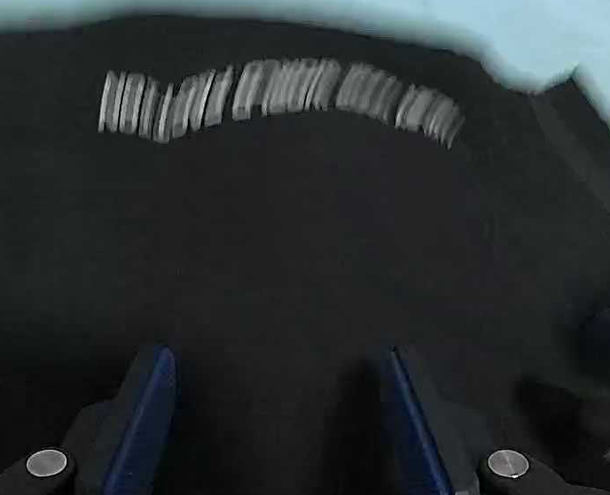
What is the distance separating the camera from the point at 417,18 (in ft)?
1.425

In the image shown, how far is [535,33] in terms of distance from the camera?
0.517 meters

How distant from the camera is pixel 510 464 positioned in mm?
78

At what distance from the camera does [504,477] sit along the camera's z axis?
0.246ft

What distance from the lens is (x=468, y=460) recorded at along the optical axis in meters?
0.081

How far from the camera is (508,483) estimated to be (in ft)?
0.240

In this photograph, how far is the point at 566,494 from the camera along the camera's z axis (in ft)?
0.227

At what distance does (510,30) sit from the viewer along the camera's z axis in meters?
0.498
